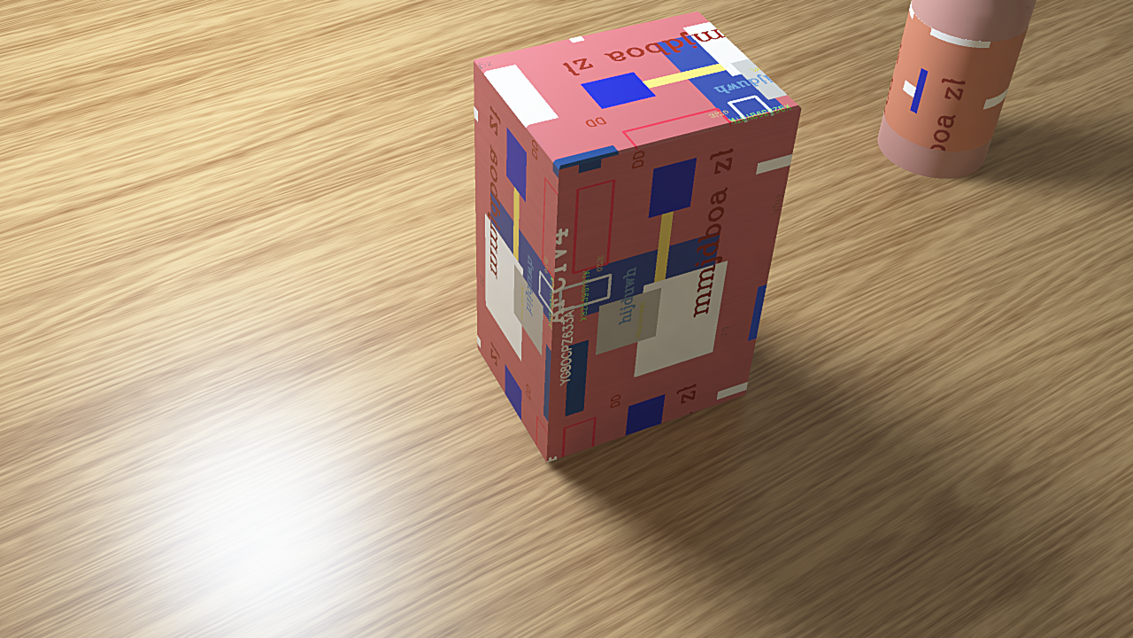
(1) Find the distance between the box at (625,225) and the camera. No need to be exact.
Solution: 38 centimeters.
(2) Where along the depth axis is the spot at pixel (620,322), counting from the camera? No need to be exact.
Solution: 40 centimeters.
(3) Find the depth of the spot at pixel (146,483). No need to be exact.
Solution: 42 centimeters.
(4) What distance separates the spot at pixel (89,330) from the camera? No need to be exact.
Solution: 47 centimeters.
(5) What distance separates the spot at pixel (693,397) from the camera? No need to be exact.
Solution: 45 centimeters.
